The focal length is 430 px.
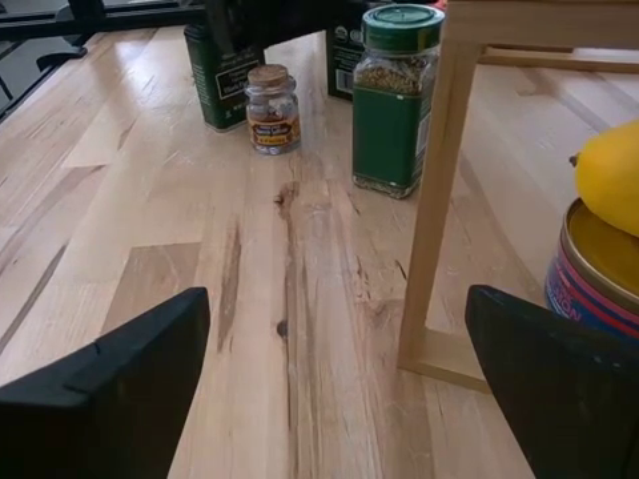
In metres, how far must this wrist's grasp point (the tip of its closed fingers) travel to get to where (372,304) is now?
0.117

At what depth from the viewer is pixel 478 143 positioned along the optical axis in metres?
0.338

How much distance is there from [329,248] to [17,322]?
0.176 meters

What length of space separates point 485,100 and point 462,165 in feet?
0.374

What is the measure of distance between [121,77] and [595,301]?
19.62 inches

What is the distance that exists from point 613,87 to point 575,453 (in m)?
0.431

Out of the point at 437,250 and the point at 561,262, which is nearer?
the point at 437,250

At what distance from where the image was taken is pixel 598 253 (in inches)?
7.29

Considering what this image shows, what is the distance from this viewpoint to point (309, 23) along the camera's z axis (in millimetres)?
302

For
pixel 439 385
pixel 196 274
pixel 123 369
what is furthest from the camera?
pixel 196 274

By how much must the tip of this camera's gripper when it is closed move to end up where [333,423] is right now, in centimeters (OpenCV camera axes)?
(0.1, 5.7, 6.8)

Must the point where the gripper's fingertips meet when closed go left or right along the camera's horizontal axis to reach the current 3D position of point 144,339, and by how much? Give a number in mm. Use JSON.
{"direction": "left", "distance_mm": 35}

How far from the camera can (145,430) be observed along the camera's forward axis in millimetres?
72

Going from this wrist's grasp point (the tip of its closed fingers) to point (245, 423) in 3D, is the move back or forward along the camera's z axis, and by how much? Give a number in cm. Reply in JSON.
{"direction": "forward", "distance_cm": 6.9}

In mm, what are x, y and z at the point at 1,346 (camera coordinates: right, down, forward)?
(-162, 55, 211)

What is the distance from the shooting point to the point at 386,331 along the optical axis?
8.30 inches

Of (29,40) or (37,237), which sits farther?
(29,40)

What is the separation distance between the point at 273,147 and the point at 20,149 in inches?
9.06

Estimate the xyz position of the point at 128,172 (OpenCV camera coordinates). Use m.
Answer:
(-0.149, -0.052, 0.329)

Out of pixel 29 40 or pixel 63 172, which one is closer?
pixel 63 172

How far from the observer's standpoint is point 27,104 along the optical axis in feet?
1.445

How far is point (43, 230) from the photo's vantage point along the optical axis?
0.917 feet

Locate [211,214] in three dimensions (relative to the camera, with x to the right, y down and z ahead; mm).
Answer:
(-72, -16, 284)

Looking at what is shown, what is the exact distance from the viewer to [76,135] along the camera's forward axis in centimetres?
38.2

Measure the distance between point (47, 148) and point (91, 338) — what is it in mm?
235

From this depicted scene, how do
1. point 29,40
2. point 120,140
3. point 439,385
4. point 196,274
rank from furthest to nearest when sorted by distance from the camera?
point 29,40
point 120,140
point 196,274
point 439,385

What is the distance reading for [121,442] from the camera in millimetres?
64
